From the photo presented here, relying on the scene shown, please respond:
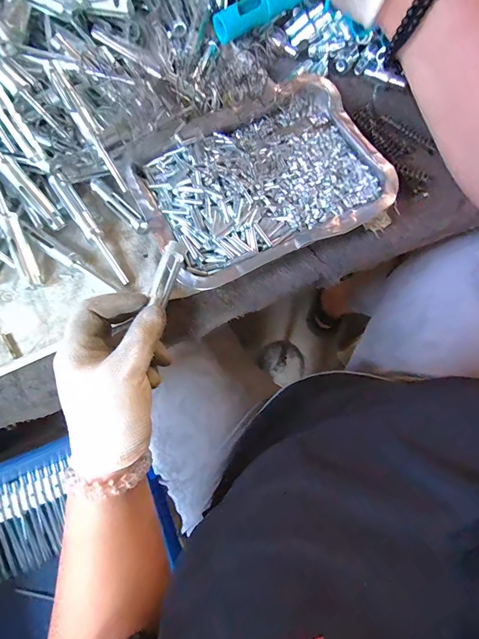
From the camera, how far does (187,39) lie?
41.5cm

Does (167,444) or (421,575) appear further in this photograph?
(167,444)

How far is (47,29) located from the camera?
1.190ft

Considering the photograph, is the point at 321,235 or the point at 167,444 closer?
the point at 321,235

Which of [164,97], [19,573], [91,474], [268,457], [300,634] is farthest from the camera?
[19,573]

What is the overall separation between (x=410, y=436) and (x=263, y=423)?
19.9 centimetres

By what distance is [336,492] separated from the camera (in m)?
0.218

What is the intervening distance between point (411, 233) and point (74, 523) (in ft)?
1.364

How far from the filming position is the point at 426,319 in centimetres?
47.1

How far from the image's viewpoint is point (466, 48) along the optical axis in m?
0.230

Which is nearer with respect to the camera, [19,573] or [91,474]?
[91,474]

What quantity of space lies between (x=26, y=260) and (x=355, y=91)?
0.445 meters

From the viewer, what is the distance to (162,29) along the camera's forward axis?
0.415 m

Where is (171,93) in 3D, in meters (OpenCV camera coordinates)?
(-0.079, -0.262, 0.388)

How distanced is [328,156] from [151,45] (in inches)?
10.00

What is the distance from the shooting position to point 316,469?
0.778 ft

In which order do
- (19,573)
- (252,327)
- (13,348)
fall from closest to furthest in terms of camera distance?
(13,348) < (19,573) < (252,327)

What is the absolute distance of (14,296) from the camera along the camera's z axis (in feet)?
1.102

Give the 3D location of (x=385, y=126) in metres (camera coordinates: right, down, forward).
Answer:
(0.172, -0.227, 0.395)

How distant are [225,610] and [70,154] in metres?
0.405

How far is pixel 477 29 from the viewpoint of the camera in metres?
0.220

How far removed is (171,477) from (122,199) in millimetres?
338

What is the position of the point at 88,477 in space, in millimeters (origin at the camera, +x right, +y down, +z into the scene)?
(-106, 111, 236)
